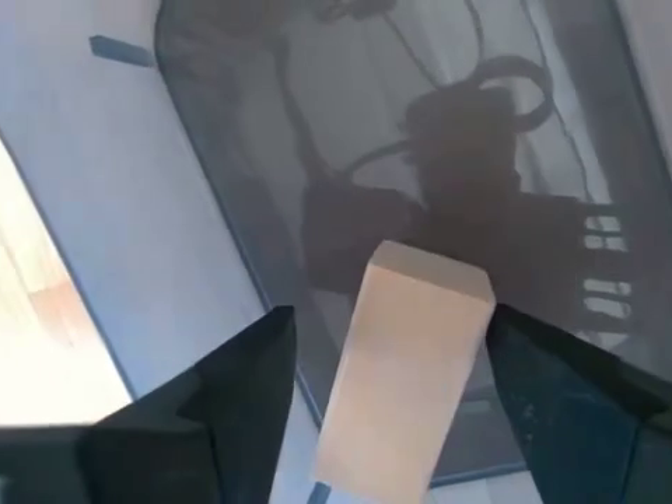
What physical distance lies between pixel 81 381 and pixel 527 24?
7.69 inches

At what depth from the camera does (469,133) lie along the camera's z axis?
0.403 feet

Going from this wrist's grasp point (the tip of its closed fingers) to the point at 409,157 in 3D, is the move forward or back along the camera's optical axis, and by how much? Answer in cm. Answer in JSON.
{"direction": "forward", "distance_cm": 1.9}

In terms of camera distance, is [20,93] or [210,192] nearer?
[20,93]

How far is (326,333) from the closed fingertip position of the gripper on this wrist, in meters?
0.041

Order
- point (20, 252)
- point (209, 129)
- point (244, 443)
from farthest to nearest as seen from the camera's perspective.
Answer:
point (20, 252)
point (209, 129)
point (244, 443)

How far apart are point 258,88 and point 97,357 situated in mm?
119

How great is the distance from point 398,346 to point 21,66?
0.102 m

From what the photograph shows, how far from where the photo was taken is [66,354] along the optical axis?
178 millimetres

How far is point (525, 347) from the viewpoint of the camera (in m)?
0.084

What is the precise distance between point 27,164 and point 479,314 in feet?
0.320

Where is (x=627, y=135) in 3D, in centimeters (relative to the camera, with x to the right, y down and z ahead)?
(7.5, -3.0, 11.3)

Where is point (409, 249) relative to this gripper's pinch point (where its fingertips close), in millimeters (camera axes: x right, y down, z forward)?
(6, -19, 10)

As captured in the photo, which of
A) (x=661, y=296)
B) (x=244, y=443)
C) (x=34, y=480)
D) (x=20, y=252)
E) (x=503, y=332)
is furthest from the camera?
(x=20, y=252)

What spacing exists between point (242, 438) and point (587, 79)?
115 mm

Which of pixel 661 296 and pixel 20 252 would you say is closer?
pixel 661 296

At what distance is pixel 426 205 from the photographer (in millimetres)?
130

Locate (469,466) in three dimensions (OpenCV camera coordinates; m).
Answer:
(0.043, 0.068, 0.142)

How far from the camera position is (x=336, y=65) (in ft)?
0.419

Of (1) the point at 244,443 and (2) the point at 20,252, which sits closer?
(1) the point at 244,443

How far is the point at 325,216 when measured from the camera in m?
0.138

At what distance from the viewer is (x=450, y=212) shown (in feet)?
0.421

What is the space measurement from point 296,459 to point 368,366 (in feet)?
0.201

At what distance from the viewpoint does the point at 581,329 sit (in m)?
0.126

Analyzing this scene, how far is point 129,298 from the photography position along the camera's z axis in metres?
0.105

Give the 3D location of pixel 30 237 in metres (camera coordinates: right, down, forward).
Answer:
(-0.114, -0.005, 0.170)

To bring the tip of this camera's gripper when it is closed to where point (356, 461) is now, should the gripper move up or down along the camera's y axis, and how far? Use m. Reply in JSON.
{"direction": "down", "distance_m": 0.031}
